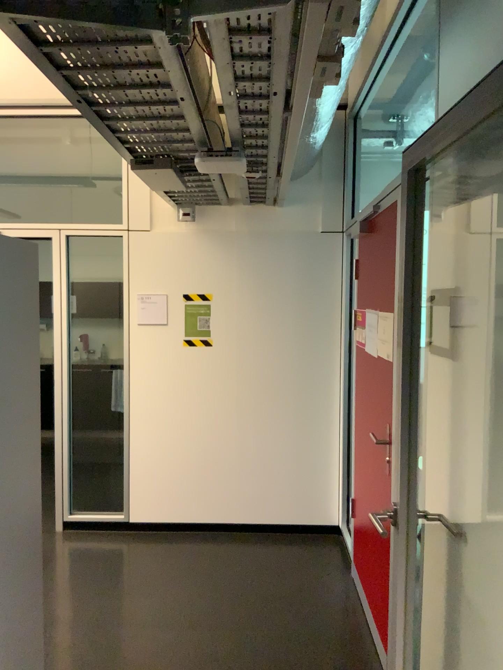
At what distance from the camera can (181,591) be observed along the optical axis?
3170 mm

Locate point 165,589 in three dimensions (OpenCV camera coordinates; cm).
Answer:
(-49, 149, 320)

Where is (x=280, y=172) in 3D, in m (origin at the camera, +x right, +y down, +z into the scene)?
(0.16, -0.83, 3.02)

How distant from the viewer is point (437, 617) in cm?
176

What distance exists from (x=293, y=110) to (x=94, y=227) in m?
2.29

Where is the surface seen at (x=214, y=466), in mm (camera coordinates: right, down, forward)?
(-252, 978, 3977)

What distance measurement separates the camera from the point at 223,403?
3.95 metres

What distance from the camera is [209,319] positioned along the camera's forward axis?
155 inches

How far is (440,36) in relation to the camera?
1.81 m

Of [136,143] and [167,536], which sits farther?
[167,536]

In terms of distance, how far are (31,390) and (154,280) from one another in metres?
1.89

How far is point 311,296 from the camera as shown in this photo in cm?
391

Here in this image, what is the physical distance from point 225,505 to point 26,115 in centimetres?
307

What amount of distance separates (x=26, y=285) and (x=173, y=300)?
6.06ft

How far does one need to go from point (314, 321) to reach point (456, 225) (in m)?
2.37

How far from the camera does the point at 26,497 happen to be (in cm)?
216

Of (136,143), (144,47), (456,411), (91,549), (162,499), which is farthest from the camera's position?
(162,499)

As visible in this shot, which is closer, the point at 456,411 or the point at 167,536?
the point at 456,411

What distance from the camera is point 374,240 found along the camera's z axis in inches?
109

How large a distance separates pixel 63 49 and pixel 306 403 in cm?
291

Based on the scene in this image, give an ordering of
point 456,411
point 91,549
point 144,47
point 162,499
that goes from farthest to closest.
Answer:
point 162,499
point 91,549
point 456,411
point 144,47

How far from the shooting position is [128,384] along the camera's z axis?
395 centimetres
